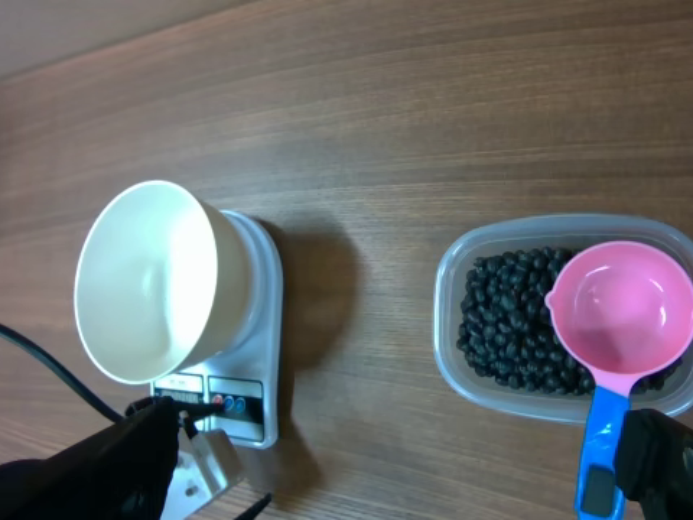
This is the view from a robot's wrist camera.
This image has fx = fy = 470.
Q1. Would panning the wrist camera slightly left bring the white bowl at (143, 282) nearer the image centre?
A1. yes

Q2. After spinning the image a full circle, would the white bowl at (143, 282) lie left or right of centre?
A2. left

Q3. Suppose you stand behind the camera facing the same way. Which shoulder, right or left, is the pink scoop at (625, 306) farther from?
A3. left

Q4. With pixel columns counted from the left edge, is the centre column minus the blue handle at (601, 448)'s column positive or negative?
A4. negative

